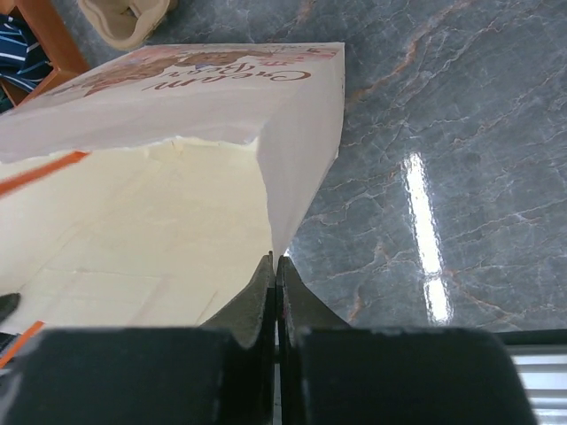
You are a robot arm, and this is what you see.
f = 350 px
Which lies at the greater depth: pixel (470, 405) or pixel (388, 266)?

Pixel (388, 266)

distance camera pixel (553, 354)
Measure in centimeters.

35 cm

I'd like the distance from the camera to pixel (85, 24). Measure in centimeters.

42 cm

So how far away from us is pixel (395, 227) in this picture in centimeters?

37 cm

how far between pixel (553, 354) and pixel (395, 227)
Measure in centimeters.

21 cm

